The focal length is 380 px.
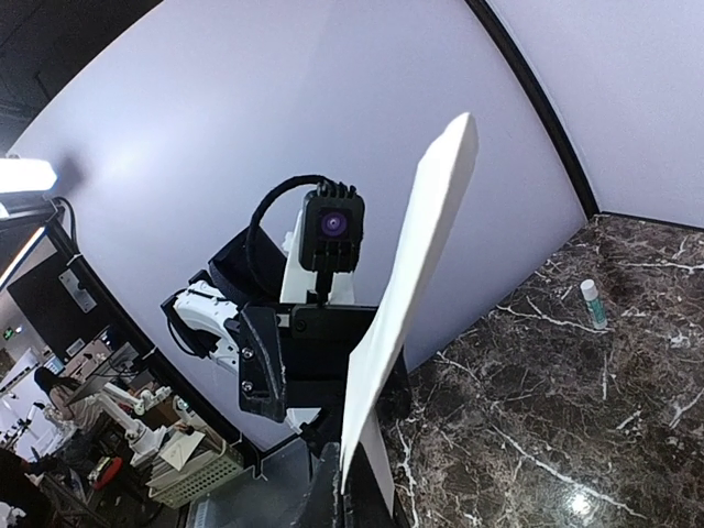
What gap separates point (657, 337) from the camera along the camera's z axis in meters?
0.409

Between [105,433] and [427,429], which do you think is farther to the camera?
[105,433]

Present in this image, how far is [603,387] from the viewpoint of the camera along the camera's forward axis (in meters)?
0.421

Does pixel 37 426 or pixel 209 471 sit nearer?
pixel 209 471

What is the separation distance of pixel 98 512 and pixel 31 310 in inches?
128.67

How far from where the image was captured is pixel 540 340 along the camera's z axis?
586 millimetres

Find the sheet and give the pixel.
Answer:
[407,297]

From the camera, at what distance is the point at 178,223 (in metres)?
0.677

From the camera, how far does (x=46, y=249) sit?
708mm

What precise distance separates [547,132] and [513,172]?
0.478 ft

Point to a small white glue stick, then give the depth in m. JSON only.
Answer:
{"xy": [591, 303], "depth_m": 0.490}

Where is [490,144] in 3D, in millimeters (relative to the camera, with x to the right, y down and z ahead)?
(317, -257, 739)

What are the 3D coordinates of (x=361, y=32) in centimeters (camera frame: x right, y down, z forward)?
(3.9, -46.1, 65.3)

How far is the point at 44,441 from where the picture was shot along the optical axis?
2.481 metres

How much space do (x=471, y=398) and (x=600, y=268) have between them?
35.4cm

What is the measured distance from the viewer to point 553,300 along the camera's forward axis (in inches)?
25.17

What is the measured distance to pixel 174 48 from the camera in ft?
1.975

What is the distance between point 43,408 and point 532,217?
3.664 m

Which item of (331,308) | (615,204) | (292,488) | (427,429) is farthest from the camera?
(615,204)
